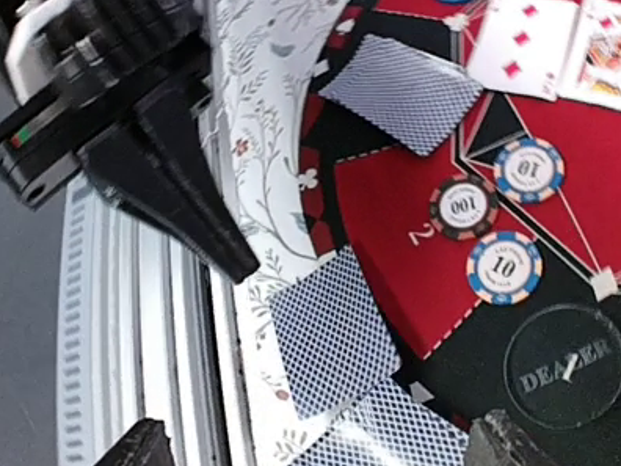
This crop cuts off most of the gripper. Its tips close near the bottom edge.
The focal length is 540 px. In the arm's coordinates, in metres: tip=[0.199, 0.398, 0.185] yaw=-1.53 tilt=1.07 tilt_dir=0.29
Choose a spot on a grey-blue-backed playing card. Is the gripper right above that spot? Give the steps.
Grey-blue-backed playing card: at (410, 93)
Spot straight below the gripper: (456, 454)
Error right in the picture ≈ -0.005 m
Error up in the picture ≈ 0.220 m
Picture right, in the arm's axes = (cos(yaw), sin(yaw)) = (cos(-1.53), sin(-1.53)) = (0.041, -0.999)
Picture up, in the arm's axes = (-sin(yaw), cos(yaw)) = (0.999, 0.041)
Move = error right × picture right + error up × picture up = -0.005 × (0.041, -0.999) + 0.220 × (0.999, 0.041) = (0.220, 0.014) m
Goal = tip + move = (0.199, 0.398) + (0.220, 0.014) = (0.419, 0.412) m
Length of the move = √(0.220² + 0.014²) = 0.220 m
Lined up (within 0.02 m)? 0.220 ≥ 0.02, so no
